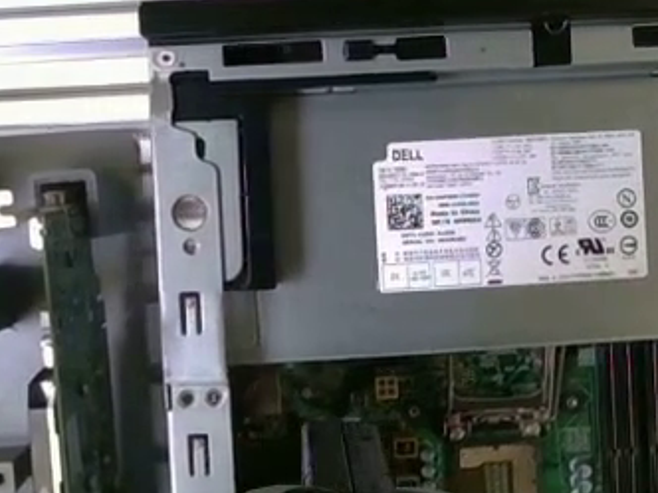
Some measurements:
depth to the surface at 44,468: 30.0 cm
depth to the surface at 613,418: 37.6 cm
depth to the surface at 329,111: 22.0 cm
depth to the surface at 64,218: 30.6 cm
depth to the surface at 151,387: 37.8 cm
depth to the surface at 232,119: 20.6 cm
